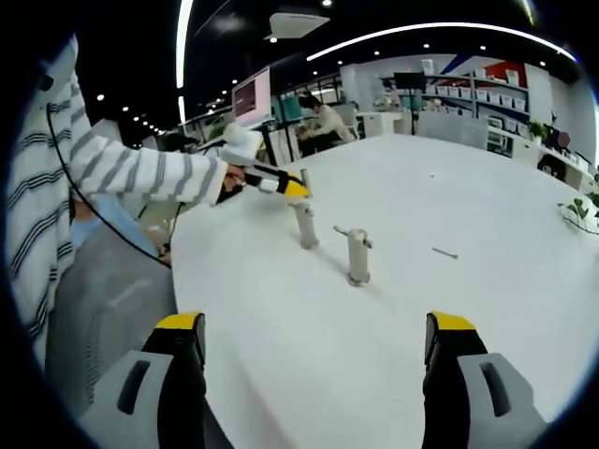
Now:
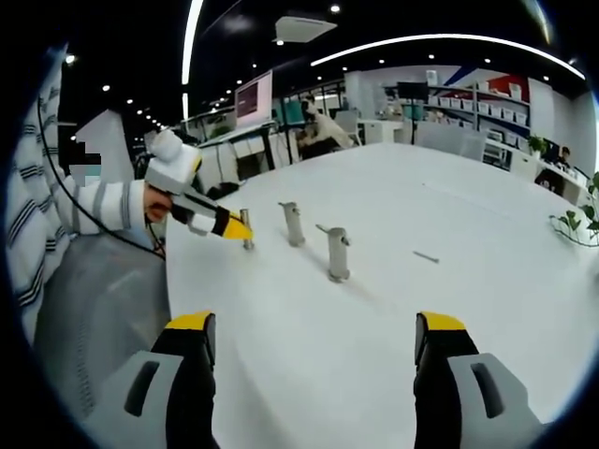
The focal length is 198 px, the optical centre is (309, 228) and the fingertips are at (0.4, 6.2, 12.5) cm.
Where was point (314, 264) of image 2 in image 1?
[331, 267]
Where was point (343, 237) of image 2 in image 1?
[364, 239]
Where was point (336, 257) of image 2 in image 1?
[356, 260]
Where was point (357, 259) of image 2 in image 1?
[376, 260]
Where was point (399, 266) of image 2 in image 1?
[418, 264]
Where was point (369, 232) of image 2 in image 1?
[385, 230]
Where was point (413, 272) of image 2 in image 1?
[433, 269]
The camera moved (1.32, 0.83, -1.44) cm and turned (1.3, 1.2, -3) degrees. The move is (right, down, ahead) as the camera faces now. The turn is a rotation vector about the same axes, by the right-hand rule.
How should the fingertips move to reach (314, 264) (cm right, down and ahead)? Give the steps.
Match in image 1: (331, 267)
Lens distortion: too large to triangulate
Estimated depth ≈ 26.1 cm
Right of the camera = (x - centre x) × depth / focal length = (314 - 309) × 26.1 / 198 = 0.7 cm
Down from the camera = (y - centre y) × depth / focal length = (264 - 228) × 26.1 / 198 = 4.7 cm
From the fingertips = (right, down, depth) - fingertips = (0.7, 4.7, 26.1) - (0.4, 6.2, 12.5) = (0.3, -1.5, 13.6) cm
Between the fingers? no
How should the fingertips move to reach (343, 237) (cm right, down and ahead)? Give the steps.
Match in image 1: (364, 239)
Lens distortion: too large to triangulate
Estimated depth ≈ 19.8 cm
Right of the camera = (x - centre x) × depth / focal length = (343 - 309) × 19.8 / 198 = 3.4 cm
Down from the camera = (y - centre y) × depth / focal length = (237 - 228) × 19.8 / 198 = 0.9 cm
From the fingertips = (right, down, depth) - fingertips = (3.4, 0.9, 19.8) - (0.4, 6.2, 12.5) = (3.0, -5.3, 7.3) cm
Between the fingers? no
